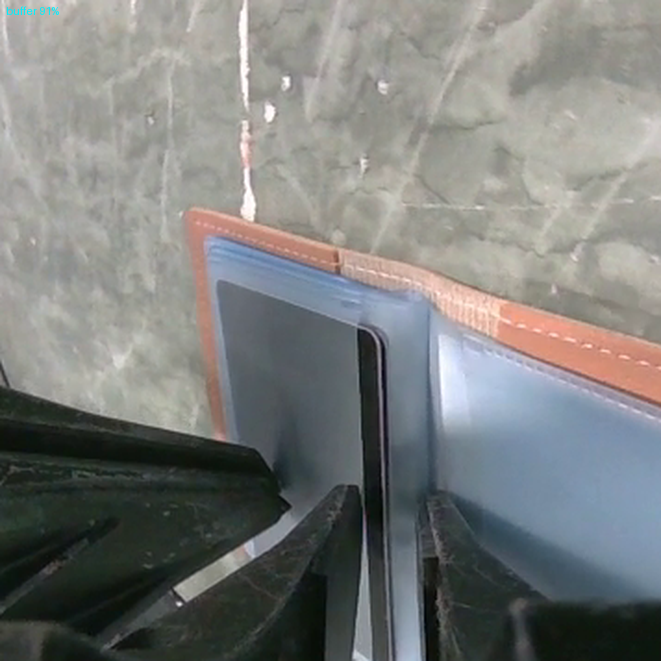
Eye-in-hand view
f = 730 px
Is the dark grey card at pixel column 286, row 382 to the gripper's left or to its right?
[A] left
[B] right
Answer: A
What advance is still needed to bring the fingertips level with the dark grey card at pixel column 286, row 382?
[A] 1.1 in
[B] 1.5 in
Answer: A
